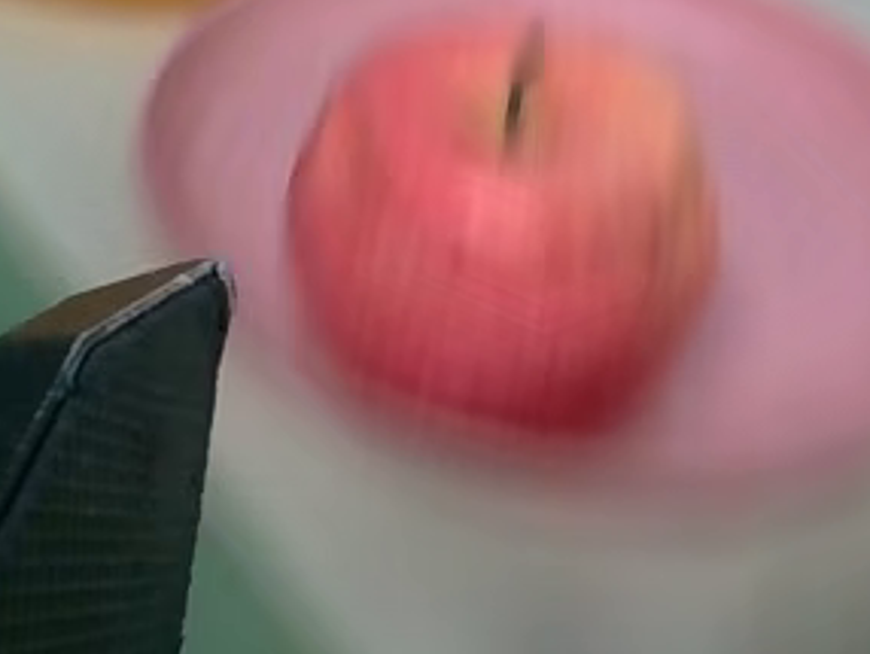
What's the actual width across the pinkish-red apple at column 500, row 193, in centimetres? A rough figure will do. 8 cm
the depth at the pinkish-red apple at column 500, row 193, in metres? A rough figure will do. 0.19 m
